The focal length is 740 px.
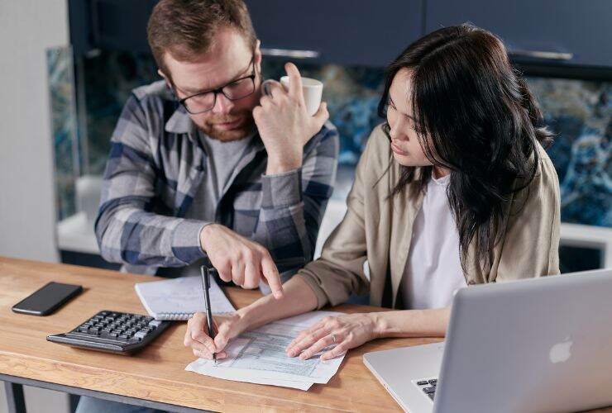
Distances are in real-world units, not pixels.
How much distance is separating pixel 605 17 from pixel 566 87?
449mm

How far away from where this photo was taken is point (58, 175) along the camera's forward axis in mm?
2756

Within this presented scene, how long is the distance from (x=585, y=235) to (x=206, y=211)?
1.39 m

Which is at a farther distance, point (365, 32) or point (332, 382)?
point (365, 32)

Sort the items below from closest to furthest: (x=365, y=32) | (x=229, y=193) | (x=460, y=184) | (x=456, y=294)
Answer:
(x=456, y=294), (x=460, y=184), (x=229, y=193), (x=365, y=32)

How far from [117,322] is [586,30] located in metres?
1.66

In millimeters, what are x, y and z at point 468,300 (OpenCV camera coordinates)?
(215, 124, 981)

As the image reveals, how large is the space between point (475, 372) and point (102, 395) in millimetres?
634

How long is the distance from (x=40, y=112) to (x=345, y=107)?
1131mm

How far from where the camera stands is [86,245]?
2758 mm

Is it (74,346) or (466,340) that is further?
(74,346)

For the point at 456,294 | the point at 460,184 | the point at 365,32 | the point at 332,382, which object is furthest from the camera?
the point at 365,32

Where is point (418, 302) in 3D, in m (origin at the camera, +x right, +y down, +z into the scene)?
(0.25, 0.22, 1.67)

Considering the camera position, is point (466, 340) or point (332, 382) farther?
point (332, 382)

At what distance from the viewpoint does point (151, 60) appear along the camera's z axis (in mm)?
3035

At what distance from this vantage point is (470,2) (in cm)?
231

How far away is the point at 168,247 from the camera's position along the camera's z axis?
1672 mm

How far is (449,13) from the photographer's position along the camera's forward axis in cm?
233

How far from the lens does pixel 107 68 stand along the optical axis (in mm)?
3100

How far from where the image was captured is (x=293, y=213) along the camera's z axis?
1720mm

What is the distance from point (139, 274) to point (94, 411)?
0.33 metres

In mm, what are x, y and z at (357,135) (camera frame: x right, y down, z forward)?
(204, -279, 2930)

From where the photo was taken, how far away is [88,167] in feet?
10.6
